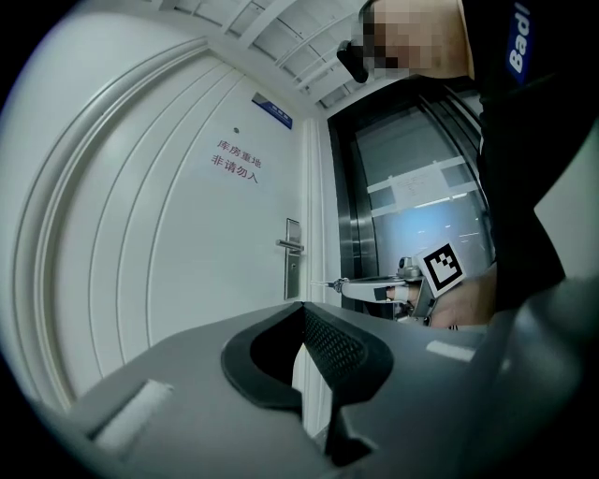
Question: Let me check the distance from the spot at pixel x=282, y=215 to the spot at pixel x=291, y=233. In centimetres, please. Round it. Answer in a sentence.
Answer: From the spot at pixel x=282, y=215 to the spot at pixel x=291, y=233 it is 9 cm.

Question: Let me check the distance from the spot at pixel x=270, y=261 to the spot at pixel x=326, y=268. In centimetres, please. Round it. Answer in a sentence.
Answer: From the spot at pixel x=270, y=261 to the spot at pixel x=326, y=268 it is 31 cm.

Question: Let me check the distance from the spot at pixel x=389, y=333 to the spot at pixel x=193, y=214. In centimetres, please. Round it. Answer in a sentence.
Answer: From the spot at pixel x=389, y=333 to the spot at pixel x=193, y=214 it is 49 cm.

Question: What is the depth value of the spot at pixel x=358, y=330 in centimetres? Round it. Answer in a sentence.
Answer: The distance from the camera to the spot at pixel x=358, y=330 is 7 cm.

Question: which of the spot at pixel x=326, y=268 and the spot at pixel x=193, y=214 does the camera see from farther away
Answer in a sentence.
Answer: For the spot at pixel x=326, y=268 versus the spot at pixel x=193, y=214, the deeper object is the spot at pixel x=326, y=268.

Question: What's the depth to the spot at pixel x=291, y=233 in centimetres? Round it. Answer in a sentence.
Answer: Looking through the camera, the spot at pixel x=291, y=233 is about 62 cm away.

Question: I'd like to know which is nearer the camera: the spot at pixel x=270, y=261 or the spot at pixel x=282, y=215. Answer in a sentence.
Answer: Out of the spot at pixel x=270, y=261 and the spot at pixel x=282, y=215, closest to the camera is the spot at pixel x=270, y=261.

